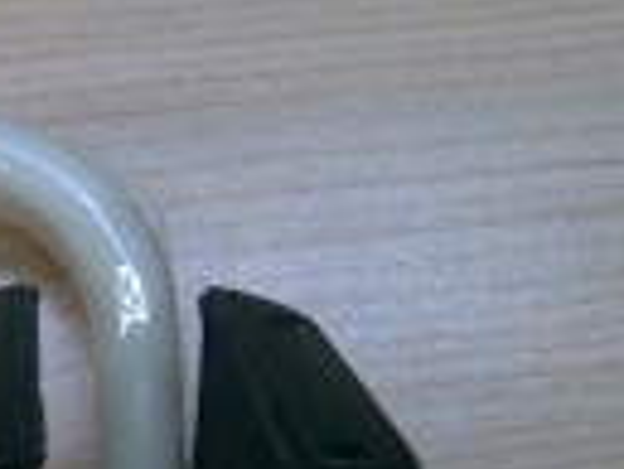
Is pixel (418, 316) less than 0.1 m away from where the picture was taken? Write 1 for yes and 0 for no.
0
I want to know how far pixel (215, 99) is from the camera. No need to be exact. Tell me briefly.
0.14 m or so.
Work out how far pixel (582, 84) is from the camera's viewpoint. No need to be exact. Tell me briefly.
Pixel (582, 84) sits about 0.15 m away.
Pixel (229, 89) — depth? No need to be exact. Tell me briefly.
Pixel (229, 89) sits about 0.15 m away.
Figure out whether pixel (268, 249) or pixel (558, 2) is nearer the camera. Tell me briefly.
pixel (268, 249)
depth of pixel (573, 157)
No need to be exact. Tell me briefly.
Its depth is about 0.15 m.
